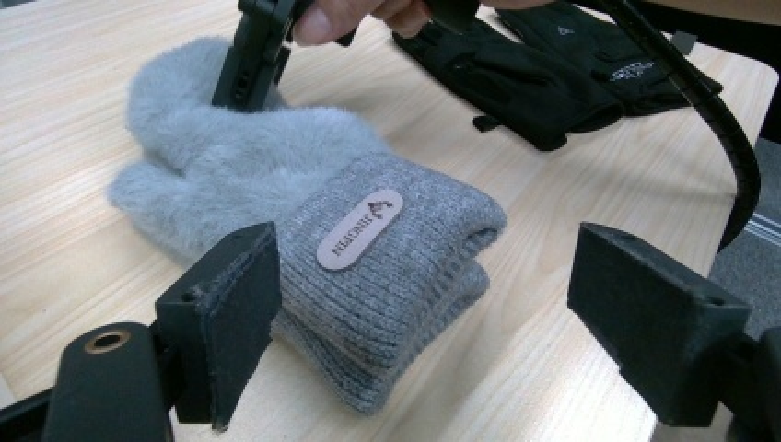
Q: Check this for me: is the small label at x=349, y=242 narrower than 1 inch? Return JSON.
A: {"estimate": true}
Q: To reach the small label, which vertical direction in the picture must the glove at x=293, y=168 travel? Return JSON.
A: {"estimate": "down"}
